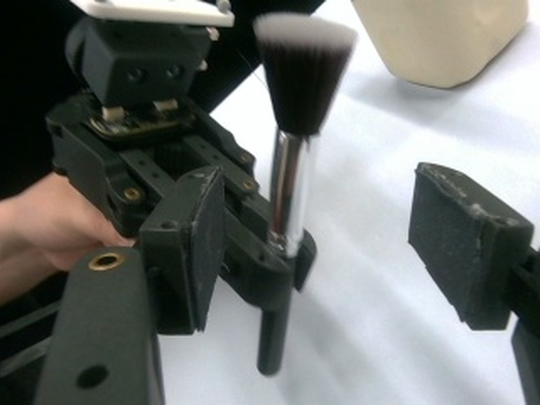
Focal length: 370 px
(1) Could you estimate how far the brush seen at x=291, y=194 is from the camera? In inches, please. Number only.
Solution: 4.5
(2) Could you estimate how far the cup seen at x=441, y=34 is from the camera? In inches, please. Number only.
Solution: 8.5
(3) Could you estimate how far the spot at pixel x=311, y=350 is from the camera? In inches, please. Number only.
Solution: 7.8
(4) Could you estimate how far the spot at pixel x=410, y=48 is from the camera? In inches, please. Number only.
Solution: 9.4
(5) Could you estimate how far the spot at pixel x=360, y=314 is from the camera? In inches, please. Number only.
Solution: 7.6
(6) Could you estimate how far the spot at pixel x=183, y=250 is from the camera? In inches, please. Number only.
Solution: 3.0
